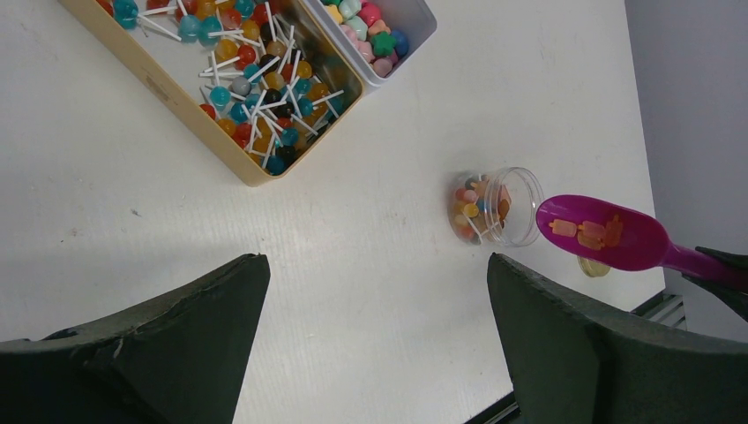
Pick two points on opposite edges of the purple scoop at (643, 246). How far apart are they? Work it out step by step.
Physical span ≈ 5.1 cm
Edges: (636, 270), (652, 217)
Span in the image = √((652 − 636)² + (270 − 217)²) = 55 px
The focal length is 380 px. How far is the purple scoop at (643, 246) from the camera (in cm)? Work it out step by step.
Depth = focal length × physical span ÷ span in the image = 380 × 5.1 ÷ 55 = 35.2 cm
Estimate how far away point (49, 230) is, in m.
0.231
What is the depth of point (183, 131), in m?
0.275
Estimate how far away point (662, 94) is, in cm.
72.6
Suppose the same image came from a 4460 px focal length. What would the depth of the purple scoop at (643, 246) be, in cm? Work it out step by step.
Depth = focal length × physical span ÷ span in the image = 4460 × 5.1 ÷ 55 = 413.6 cm
